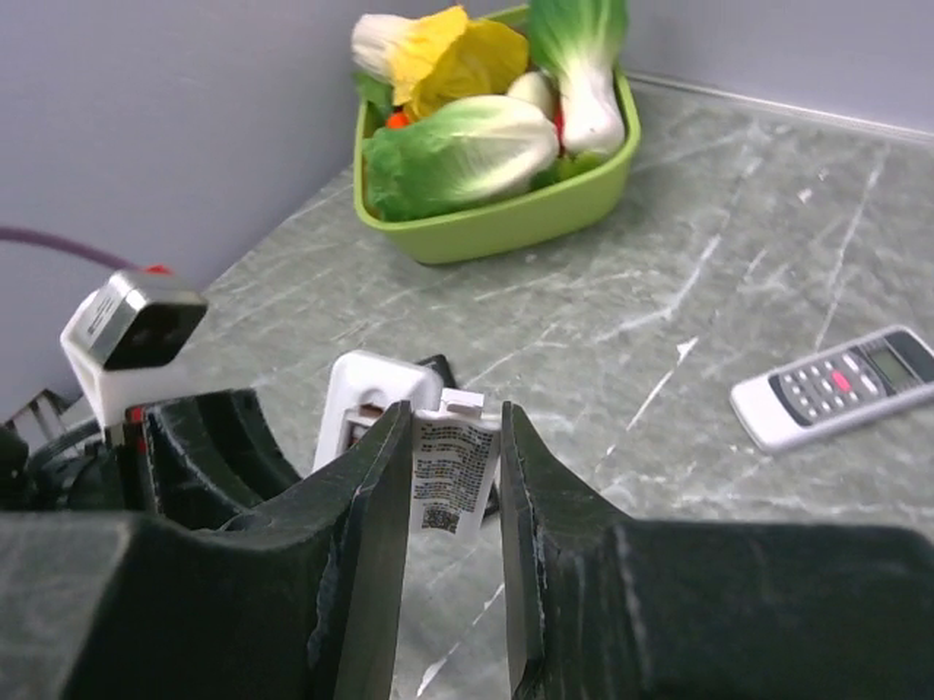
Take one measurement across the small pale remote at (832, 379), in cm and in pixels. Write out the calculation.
True size ≈ 5.7 cm
Opposite edges: (822, 351), (850, 428)
Size in the image = √((850 - 822)² + (428 - 351)²) = 82 px
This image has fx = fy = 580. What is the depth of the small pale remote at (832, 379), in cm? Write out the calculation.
Distance from the camera = focal length · true size / size in the image = 580 · 5.7 / 82 = 40.3 cm
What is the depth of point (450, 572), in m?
0.41
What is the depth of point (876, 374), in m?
0.39
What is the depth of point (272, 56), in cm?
66.2
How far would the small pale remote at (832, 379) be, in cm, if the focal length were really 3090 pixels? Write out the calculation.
Distance from the camera = focal length · true size / size in the image = 3090 · 5.7 / 82 = 214.8 cm
